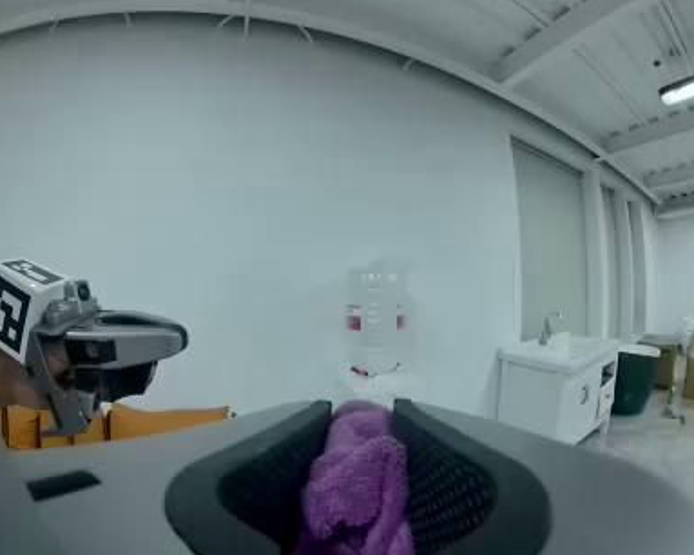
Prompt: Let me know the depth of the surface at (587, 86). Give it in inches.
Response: 60.9in

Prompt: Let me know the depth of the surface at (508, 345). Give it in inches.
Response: 70.7in

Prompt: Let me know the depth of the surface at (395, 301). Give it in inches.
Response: 44.2in

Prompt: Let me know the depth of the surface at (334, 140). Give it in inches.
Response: 56.2in

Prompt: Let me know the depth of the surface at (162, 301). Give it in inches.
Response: 44.7in

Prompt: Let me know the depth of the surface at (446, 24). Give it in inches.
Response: 53.1in

